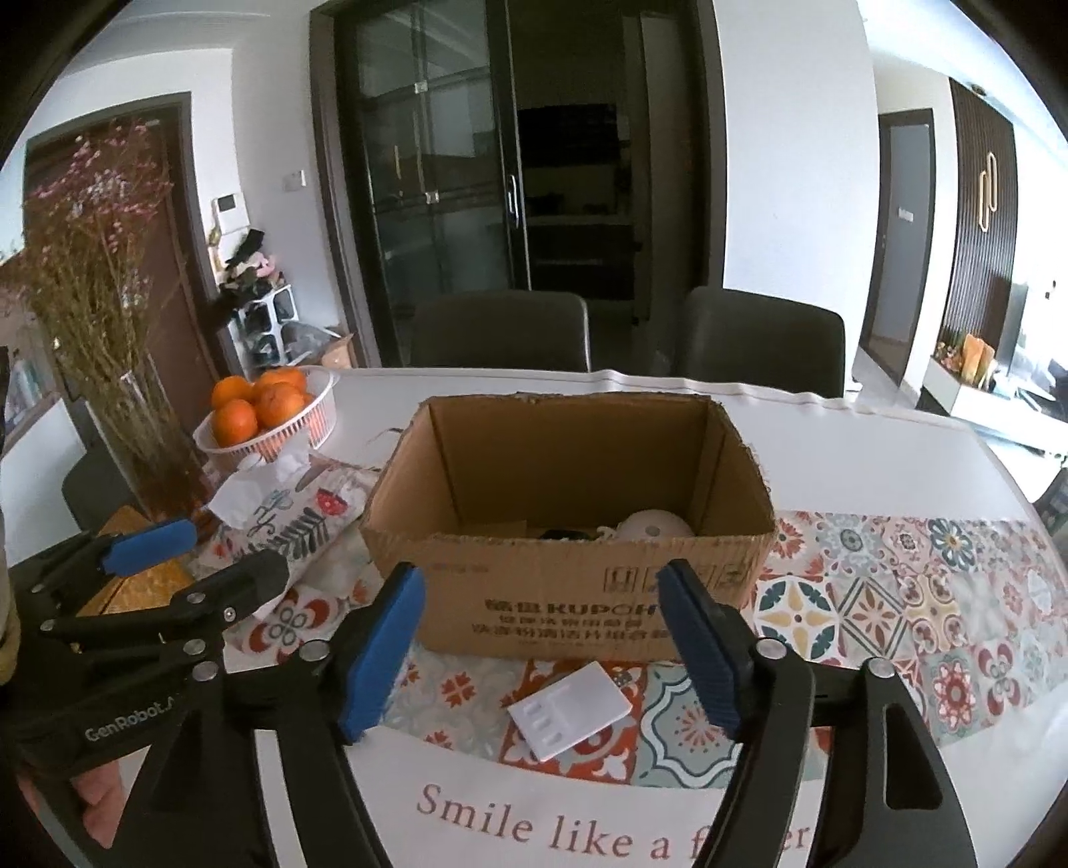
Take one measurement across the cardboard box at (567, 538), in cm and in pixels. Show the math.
Physical size: about 19.5 cm
Edge pixels: (567, 396), (567, 657)
Size in the image = 657 - 396 = 261 px
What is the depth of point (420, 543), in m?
0.208
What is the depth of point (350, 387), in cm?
72.0
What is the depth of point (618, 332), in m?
2.708
